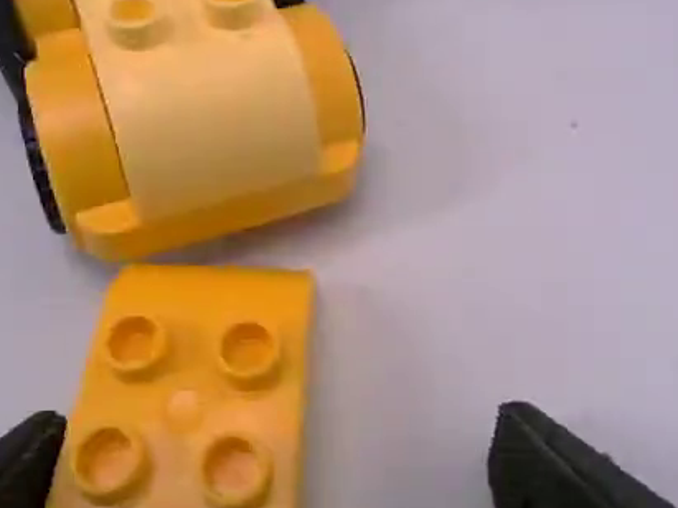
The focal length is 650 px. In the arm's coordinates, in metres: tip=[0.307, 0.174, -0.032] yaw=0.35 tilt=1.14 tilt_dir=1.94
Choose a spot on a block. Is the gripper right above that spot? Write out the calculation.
Block: at (182, 424)
Where the gripper would land: (283, 444)
Error right in the picture ≈ -0.013 m
Error up in the picture ≈ -0.001 m
Picture right, in the arm's axes = (cos(yaw), sin(yaw)) = (cos(0.35), sin(0.35)) = (0.939, 0.343)
Picture up, in the arm's axes = (-sin(yaw), cos(yaw)) = (-0.343, 0.939)
Move = error right × picture right + error up × picture up = -0.013 × (0.939, 0.343) + (-0.001) × (-0.343, 0.939) = (-0.012, -0.005) m
Goal = tip + move = (0.307, 0.174) + (-0.012, -0.005) = (0.295, 0.169) m
Length of the move = √((-0.012)² + (-0.005)²) = 0.013 m
Lined up (within 0.02 m)? 0.013 < 0.02, so yes
